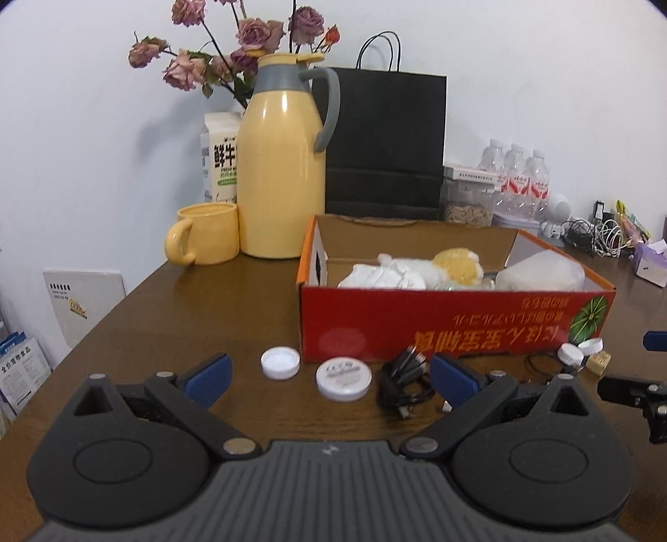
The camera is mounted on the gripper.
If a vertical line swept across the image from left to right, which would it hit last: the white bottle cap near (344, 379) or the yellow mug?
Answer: The white bottle cap
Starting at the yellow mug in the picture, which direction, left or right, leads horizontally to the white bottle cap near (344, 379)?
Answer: Right
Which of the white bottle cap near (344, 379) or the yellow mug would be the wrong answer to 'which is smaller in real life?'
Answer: The yellow mug
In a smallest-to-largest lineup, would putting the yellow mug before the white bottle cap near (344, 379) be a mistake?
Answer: Yes
